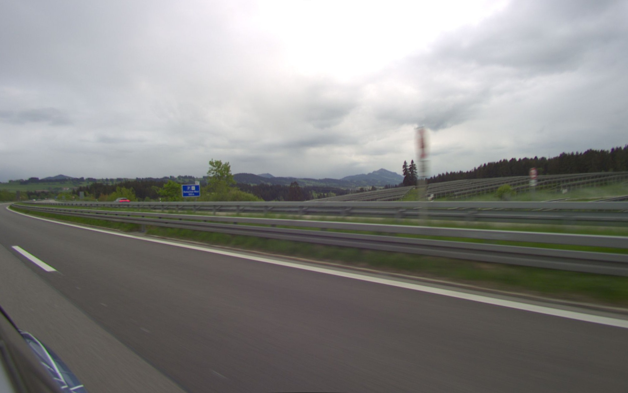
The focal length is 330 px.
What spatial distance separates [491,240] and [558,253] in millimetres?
1146

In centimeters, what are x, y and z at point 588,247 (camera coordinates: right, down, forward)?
(462, 84, 539)

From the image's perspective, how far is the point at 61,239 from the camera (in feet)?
44.9

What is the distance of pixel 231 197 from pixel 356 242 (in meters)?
53.5

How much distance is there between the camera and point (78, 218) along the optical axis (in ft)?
76.2

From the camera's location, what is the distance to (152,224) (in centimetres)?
1490

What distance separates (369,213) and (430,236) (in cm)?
372

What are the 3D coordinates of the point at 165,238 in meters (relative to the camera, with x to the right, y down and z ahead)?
(-5.66, 1.68, 12.90)

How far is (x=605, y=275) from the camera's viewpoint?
4.75 m

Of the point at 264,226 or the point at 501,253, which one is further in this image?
the point at 264,226

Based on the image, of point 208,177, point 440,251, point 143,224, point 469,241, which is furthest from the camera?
point 208,177

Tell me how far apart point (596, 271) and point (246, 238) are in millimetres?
8129

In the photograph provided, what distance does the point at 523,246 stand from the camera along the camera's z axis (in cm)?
536

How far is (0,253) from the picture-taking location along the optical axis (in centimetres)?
965

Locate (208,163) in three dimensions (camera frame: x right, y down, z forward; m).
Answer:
(-20.97, -6.39, 67.94)

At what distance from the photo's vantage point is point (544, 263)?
16.9 ft

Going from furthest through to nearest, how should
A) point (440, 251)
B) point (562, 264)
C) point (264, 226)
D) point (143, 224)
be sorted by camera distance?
point (143, 224) → point (264, 226) → point (440, 251) → point (562, 264)

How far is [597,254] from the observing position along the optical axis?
4.76 metres

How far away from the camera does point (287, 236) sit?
8973mm

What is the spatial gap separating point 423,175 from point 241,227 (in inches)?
226

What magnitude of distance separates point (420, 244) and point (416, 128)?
9.33 feet

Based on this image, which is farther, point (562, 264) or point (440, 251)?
point (440, 251)

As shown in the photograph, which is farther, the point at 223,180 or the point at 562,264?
the point at 223,180
